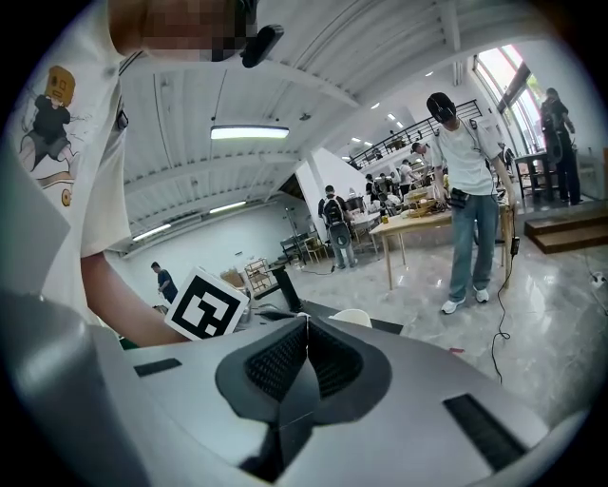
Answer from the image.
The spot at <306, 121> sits 2.24 metres from the camera.
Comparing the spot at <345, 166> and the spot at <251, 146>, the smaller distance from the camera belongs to the spot at <251, 146>.
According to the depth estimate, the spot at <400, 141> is 5.32 metres from the camera.
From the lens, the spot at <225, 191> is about 3.80 metres away.
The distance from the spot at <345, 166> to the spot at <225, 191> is 4.05 metres.
